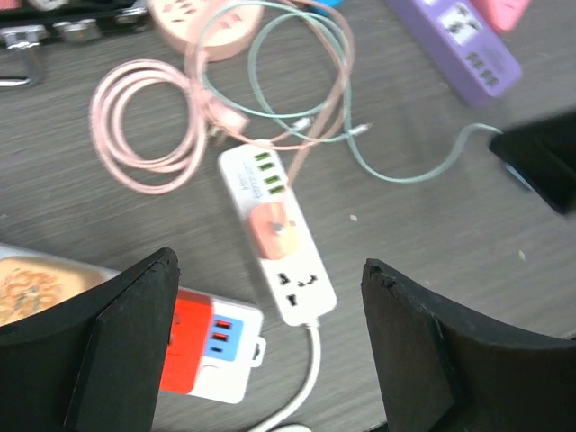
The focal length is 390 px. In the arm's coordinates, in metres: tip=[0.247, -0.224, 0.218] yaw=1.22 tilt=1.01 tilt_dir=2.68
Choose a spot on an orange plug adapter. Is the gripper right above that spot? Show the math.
Orange plug adapter: pixel (272, 227)
Going straight down, the gripper lands at: (236, 266)
Gap right in the image ≈ 0.022 m
Gap up in the image ≈ 0.028 m
Image right, in the arm's axes = (cos(yaw), sin(yaw)) = (cos(1.22), sin(1.22)) = (0.344, 0.939)
Image up, in the arm's axes = (-sin(yaw), cos(yaw)) = (-0.939, 0.344)
Move = gap right · image right + gap up · image up = 0.022 · (0.344, 0.939) + 0.028 · (-0.939, 0.344) = (-0.019, 0.030) m
Goal = tip + move = (0.247, -0.224) + (-0.019, 0.030) = (0.228, -0.194) m
Distance to move = √((-0.019)² + 0.030²) = 0.036 m
Lined up (within 0.02 m)? 0.036 ≥ 0.02, so no
